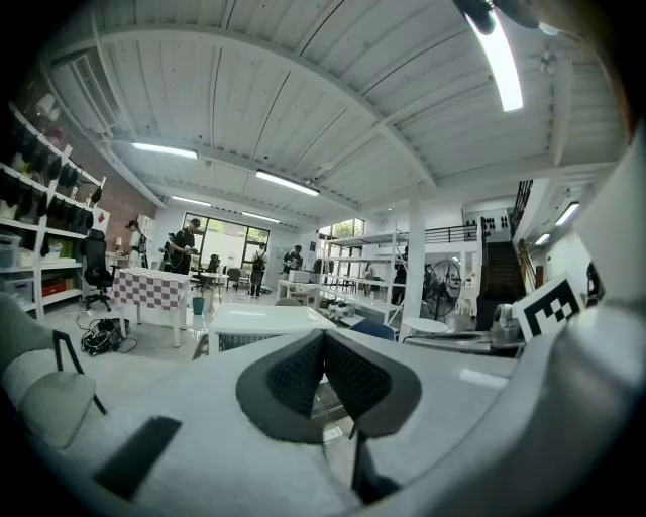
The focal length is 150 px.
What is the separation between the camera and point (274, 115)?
1.514 m

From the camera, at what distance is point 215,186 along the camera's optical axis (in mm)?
3421

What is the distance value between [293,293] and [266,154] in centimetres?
264.4

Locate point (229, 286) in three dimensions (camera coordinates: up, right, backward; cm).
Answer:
(-110.6, -317.5, -465.3)

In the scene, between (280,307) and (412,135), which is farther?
(412,135)

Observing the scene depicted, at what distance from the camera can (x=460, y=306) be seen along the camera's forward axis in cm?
333.0

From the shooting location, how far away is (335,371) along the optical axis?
8.8 cm

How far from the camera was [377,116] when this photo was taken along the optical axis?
1271 mm

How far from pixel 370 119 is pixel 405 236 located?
1963mm

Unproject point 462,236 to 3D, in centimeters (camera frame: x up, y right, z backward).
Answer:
(73.4, 599.4, -514.5)

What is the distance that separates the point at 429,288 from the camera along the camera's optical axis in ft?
6.305

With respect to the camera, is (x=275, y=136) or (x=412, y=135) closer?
(x=412, y=135)

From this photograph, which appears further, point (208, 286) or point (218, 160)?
point (208, 286)

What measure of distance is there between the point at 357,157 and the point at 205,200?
4.333 m

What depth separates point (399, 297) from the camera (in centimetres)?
315.2

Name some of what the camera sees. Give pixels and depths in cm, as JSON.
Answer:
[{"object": "white table", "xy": [264, 322], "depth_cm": 46.2}]

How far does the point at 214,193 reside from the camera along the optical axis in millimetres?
3587

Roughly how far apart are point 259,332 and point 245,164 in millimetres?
2949
